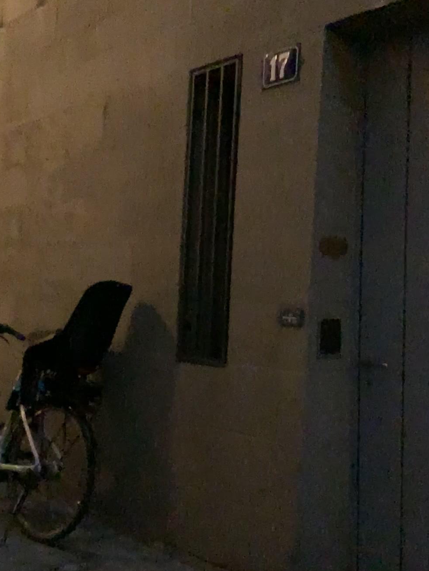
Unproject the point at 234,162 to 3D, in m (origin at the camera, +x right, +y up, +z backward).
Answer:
(0.09, 0.55, -3.15)

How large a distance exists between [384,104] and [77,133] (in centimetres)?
193

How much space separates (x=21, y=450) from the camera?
12.0ft

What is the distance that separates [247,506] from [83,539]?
3.11ft

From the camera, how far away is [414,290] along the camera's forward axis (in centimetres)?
279

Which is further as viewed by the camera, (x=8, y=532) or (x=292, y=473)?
(x=8, y=532)

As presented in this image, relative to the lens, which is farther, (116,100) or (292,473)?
(116,100)

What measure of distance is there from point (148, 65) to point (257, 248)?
129cm

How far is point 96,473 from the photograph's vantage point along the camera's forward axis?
338cm

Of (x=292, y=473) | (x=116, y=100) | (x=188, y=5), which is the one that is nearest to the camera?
(x=292, y=473)

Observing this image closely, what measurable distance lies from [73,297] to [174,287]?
88 centimetres

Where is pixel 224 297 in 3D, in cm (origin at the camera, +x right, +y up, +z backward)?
(4, -5, -317)

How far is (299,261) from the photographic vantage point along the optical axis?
9.43ft

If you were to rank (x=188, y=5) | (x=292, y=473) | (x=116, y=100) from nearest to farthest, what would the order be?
(x=292, y=473)
(x=188, y=5)
(x=116, y=100)

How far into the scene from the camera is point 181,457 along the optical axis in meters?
3.27

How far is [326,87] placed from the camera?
2928 mm

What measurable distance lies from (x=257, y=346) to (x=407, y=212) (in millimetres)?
820

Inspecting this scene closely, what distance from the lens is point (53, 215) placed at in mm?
4217

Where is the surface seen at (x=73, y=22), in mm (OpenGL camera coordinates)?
(-851, 1592, -4185)

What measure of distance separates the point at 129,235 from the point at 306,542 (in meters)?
1.75

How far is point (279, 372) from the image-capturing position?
113 inches

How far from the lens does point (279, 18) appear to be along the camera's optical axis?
9.85ft
